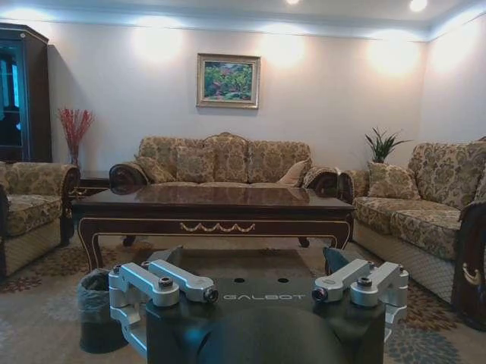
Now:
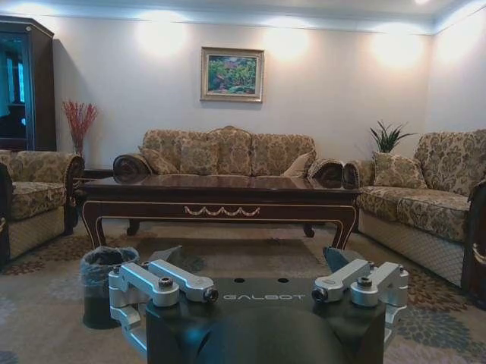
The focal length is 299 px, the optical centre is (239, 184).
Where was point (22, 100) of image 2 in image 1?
[16, 105]
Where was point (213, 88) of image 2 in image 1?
[209, 94]
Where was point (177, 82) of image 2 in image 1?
[173, 88]
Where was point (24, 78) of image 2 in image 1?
[19, 85]
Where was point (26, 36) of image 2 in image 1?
[20, 43]
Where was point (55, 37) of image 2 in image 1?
[49, 43]
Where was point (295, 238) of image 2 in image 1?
[290, 248]
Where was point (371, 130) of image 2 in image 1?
[366, 136]
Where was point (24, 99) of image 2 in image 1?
[19, 105]
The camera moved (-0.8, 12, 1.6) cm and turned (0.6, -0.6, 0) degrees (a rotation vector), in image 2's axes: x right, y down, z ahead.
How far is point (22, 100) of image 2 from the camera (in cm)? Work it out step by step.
Match in image 1: (16, 105)
Lens distortion: small
Corrected for the turn = (16, 105) rotated by (-0.6, 0.6, 0) degrees = (21, 109)
Parallax in y = 109 - 100 = 9 px, too small to triangulate
Depth ≈ 337.1 cm
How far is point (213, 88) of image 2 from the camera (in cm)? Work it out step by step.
Match in image 1: (209, 94)
Lens distortion: small
Corrected for the turn = (209, 94) rotated by (-0.6, 0.6, 0) degrees = (212, 97)
Parallax in y = 97 - 88 = 9 px, too small to triangulate
Depth ≈ 376.5 cm
